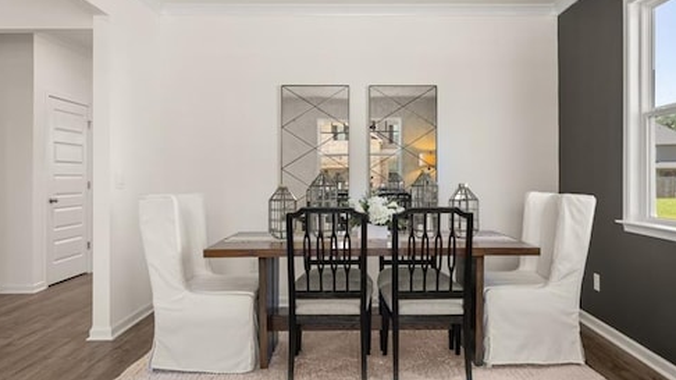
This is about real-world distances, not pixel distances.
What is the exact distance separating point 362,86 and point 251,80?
3.25 feet

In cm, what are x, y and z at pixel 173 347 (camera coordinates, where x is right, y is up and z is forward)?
(-95, -91, 287)

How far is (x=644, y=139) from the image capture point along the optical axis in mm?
2996

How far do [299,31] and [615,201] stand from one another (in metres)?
2.89

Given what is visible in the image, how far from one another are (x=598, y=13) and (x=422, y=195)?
1.96 m

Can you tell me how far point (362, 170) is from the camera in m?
4.29

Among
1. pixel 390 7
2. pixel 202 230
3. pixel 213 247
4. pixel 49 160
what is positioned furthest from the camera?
pixel 49 160

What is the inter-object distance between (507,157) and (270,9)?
97.8 inches

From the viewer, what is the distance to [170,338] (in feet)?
9.41

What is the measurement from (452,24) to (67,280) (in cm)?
487

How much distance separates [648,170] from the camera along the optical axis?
299 centimetres

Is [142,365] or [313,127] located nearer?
[142,365]

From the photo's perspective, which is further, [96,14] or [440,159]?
[440,159]

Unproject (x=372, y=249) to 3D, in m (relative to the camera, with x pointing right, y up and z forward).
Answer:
(0.20, -0.34, 2.71)

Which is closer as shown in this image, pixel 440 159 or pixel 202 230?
pixel 202 230

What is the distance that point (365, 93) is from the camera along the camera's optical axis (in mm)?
4253

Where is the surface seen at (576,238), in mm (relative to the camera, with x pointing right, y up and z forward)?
(1416, -288, 2794)

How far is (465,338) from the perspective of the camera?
2.58m

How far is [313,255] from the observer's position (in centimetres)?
275

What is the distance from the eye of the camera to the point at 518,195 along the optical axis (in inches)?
168

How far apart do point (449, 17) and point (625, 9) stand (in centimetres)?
149

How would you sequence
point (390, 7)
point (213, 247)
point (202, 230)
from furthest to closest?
1. point (390, 7)
2. point (202, 230)
3. point (213, 247)

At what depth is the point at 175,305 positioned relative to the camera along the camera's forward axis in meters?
2.88
